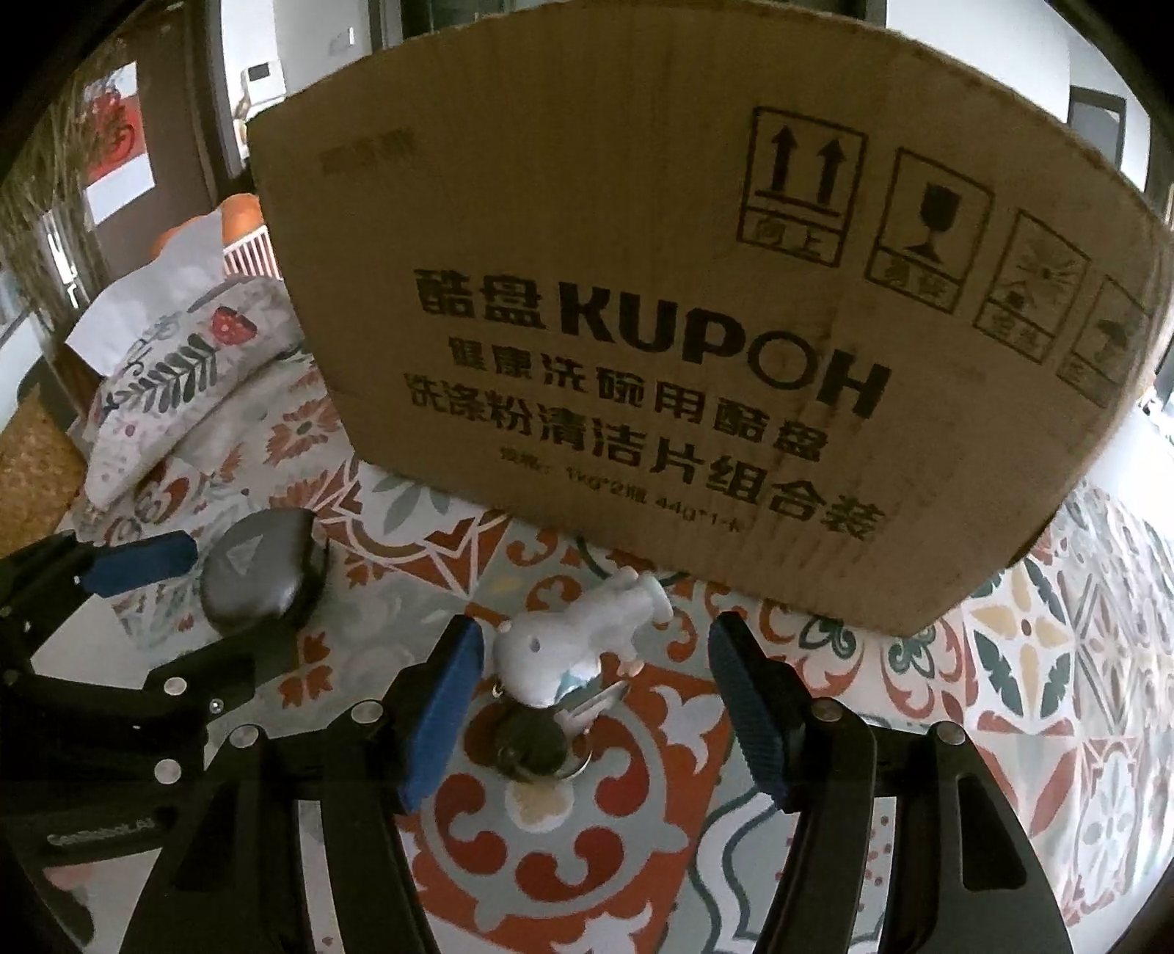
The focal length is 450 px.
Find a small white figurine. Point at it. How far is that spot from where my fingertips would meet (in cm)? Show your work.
Where the fingertips would meet: pixel (597, 630), depth ≈ 12.9 cm
Small white figurine: pixel (544, 654), depth ≈ 10.9 cm
Forward = object depth − fingertip depth = 10.9 − 12.9 = -2.0 cm
Right of the fingertips ≈ -1.4 cm
Down from the fingertips ≈ 0.1 cm
Total distance = √(forward² + right² + down²) = √((-2.0)² + (-1.4)² + 0.1²) = 2.4 cm
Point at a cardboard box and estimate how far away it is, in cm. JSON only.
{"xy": [748, 296], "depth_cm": 6.8}
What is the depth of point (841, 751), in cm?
6.0
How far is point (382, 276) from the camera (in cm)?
9.4
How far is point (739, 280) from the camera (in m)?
0.07
